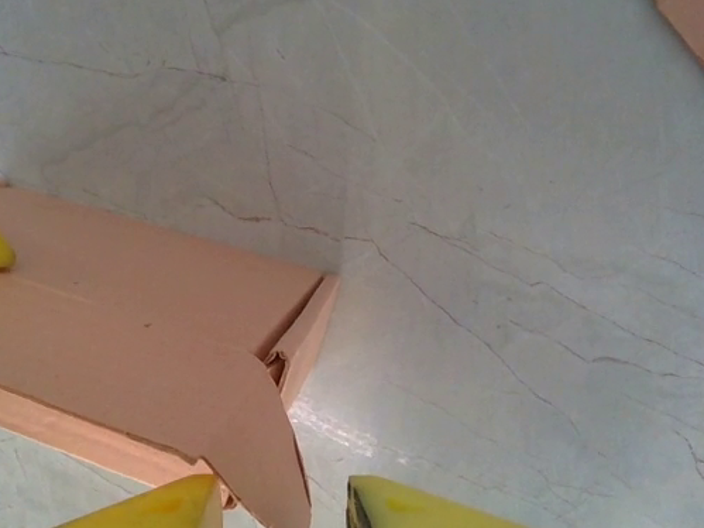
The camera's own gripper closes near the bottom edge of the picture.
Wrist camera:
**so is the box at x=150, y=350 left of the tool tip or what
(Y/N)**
Y

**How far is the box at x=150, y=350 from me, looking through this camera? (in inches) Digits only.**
4.2

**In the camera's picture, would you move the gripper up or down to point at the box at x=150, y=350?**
up

